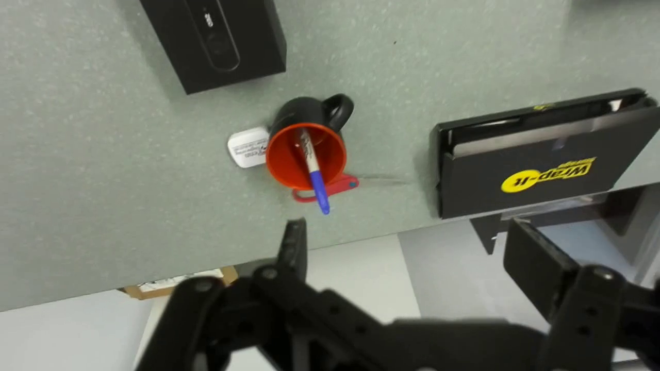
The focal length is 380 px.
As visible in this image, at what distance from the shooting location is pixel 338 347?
0.081 meters

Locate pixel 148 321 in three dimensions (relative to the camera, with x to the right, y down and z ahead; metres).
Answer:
(-0.454, 0.334, 0.937)

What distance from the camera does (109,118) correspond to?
46.3 cm

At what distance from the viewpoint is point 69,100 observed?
445mm

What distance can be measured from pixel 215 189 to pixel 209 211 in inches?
1.71

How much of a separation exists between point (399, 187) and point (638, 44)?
0.331 metres

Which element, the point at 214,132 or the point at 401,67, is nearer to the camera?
the point at 401,67

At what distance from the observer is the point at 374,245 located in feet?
3.223

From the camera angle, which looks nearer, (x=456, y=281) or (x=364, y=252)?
(x=364, y=252)

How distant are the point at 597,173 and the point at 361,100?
33.9 centimetres

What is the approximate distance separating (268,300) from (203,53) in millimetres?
305

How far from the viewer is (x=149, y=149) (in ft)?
1.616

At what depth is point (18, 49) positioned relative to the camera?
0.406m

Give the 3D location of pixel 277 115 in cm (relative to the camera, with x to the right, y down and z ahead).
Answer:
(-6.5, -8.5, 45.1)

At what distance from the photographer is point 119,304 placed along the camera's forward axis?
100.4cm

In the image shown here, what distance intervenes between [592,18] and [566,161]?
6.62 inches

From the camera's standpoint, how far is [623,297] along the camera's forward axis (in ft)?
0.341

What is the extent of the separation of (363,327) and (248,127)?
426mm

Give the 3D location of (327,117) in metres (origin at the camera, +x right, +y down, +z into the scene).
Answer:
(-0.005, -0.077, 0.416)

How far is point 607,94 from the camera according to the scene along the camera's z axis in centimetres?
48.4

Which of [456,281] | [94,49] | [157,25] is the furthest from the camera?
[456,281]

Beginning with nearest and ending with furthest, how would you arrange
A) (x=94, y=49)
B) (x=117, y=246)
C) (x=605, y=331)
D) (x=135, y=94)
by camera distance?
1. (x=605, y=331)
2. (x=94, y=49)
3. (x=135, y=94)
4. (x=117, y=246)

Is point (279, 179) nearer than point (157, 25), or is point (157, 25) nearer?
point (157, 25)
